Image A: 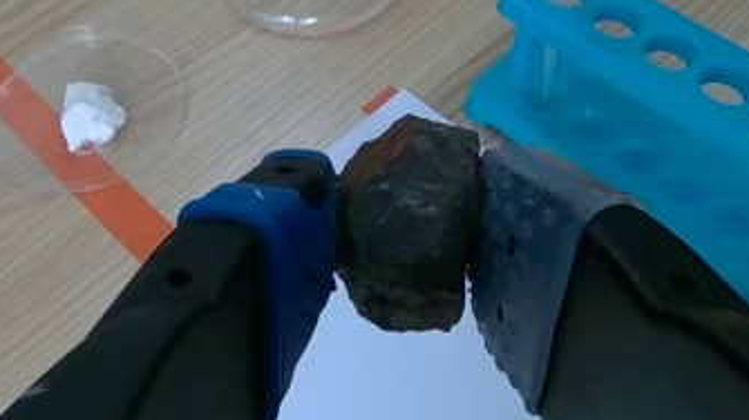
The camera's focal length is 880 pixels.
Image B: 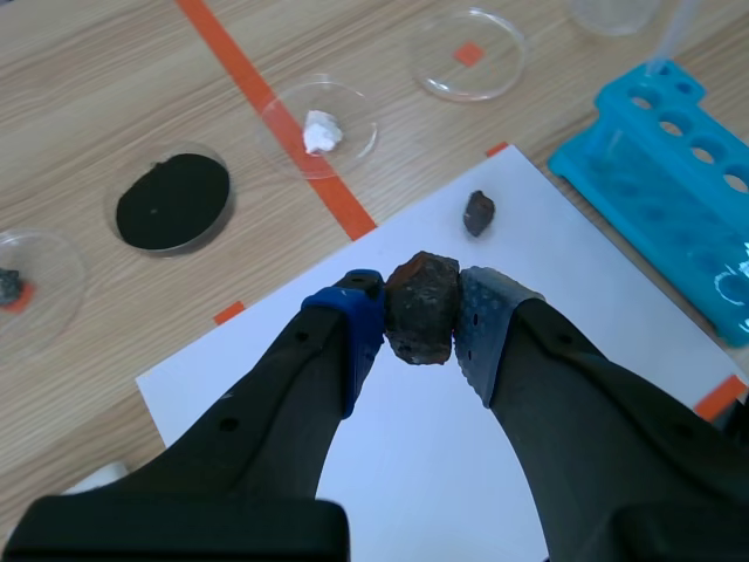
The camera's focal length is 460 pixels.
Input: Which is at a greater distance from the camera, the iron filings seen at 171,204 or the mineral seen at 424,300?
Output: The iron filings
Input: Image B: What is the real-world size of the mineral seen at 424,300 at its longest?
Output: 3.5 cm
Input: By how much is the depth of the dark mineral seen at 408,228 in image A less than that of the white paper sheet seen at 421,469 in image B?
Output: 11.8 cm
